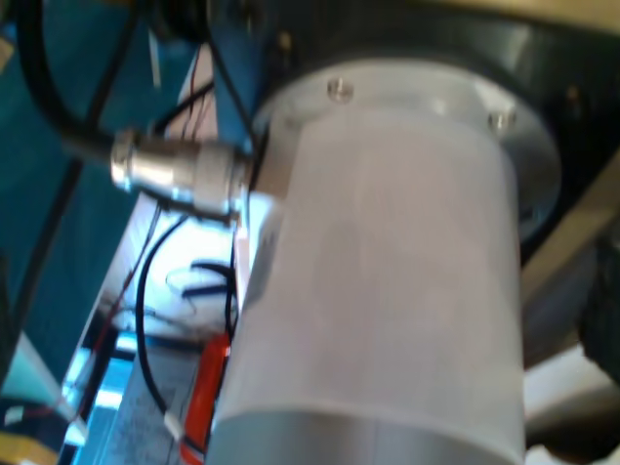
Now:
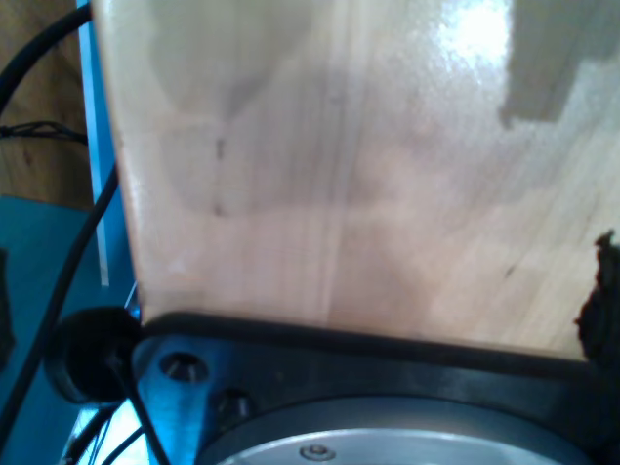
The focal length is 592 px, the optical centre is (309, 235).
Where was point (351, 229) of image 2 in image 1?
out of view
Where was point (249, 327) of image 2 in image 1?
out of view
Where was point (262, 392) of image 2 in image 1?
[304, 44]
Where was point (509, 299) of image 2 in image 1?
out of view
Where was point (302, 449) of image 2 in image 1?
[329, 87]
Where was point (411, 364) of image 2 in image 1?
[416, 17]
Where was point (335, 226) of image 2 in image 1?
out of view
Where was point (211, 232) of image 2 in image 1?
out of view
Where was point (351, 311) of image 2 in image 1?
out of view
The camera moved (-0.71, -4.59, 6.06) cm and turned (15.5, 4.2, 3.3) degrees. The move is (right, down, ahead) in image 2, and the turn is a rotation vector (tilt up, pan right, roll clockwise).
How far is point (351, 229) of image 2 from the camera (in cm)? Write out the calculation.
Same point in image 1: out of view, so can't triangulate
Depth by eye ≈ 11.9 cm
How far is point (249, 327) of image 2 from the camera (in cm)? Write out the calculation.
Same point in image 1: out of view, so can't triangulate
Depth by eye ≈ 13.8 cm
